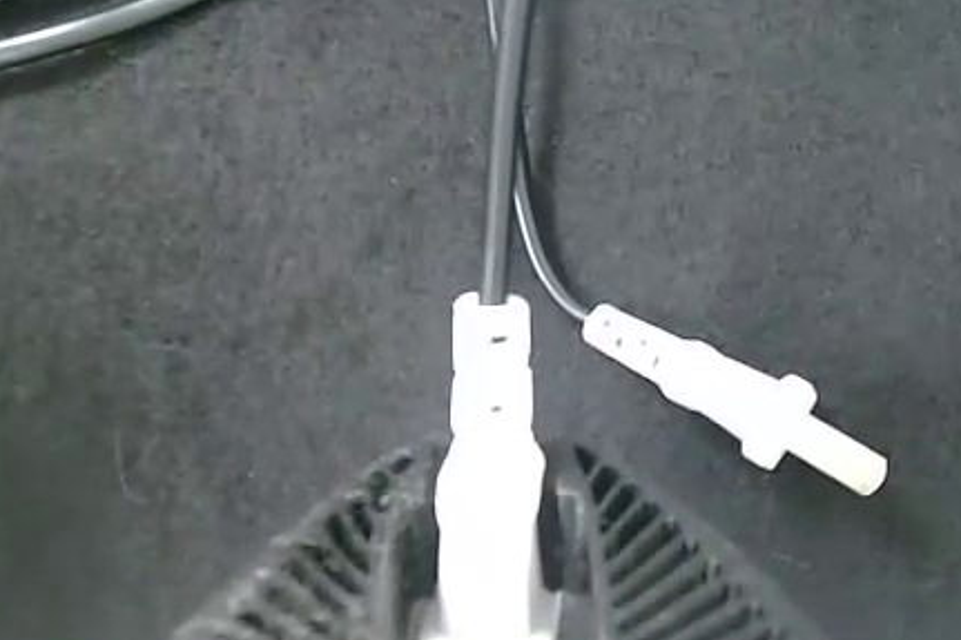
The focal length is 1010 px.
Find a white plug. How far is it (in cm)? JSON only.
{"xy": [765, 409], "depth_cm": 15.4}
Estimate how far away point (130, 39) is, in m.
0.19
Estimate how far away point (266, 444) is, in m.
0.18
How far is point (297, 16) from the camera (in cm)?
18.9
